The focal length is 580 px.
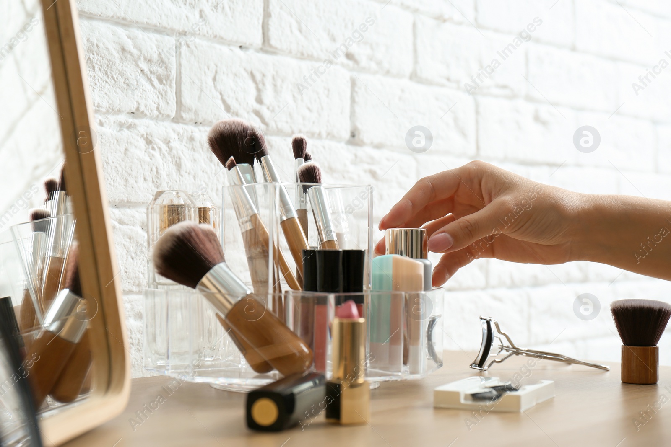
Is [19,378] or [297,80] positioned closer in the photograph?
[19,378]

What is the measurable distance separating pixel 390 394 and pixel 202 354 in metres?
0.15

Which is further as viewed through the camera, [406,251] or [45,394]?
[406,251]

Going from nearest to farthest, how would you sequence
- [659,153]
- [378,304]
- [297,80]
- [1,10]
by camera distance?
[1,10]
[378,304]
[297,80]
[659,153]

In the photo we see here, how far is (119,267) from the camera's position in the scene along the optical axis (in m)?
0.59

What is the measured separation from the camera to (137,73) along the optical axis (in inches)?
23.7

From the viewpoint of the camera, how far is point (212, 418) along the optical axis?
0.37 m

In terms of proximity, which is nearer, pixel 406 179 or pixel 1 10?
pixel 1 10

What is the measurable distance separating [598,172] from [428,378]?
69cm

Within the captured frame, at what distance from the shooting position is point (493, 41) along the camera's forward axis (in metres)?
0.90

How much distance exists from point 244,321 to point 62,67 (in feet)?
0.70

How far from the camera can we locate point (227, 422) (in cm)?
36

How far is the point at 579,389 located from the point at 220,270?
30 cm

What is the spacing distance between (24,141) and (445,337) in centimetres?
63

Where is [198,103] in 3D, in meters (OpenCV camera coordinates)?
(-0.15, -0.13, 0.64)

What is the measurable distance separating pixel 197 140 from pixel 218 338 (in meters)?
0.27

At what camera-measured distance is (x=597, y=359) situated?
1.01 m

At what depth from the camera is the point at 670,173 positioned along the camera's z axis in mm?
1149

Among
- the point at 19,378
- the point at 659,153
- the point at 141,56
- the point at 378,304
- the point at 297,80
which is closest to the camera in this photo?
the point at 19,378

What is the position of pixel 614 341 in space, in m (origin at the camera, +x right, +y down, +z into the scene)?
(0.49, 0.21, 1.03)

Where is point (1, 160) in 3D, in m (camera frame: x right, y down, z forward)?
(-0.20, -0.04, 0.34)

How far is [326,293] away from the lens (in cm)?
42

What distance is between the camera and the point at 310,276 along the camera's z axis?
0.43 m
